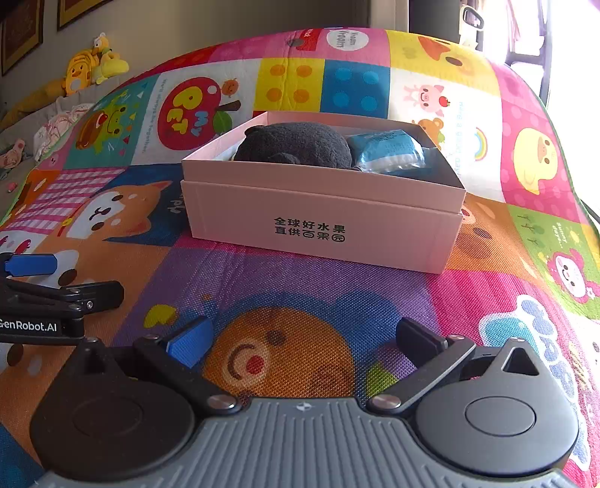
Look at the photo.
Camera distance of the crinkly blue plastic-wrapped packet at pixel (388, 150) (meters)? Estimated at 0.210 m.
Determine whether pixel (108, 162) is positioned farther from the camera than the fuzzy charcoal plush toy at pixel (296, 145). Yep.
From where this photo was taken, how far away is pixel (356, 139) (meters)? Maybe 0.229 m.
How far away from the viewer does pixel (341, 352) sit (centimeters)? 14.2 cm or so.
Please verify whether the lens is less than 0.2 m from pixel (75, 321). Yep.
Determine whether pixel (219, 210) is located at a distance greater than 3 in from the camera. Yep.
